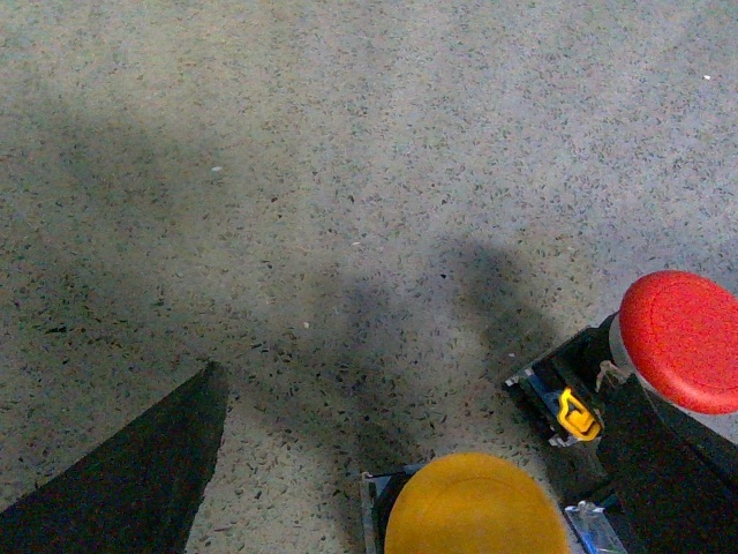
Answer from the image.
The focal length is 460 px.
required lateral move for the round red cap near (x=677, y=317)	right
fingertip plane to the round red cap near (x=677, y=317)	1.9 centimetres
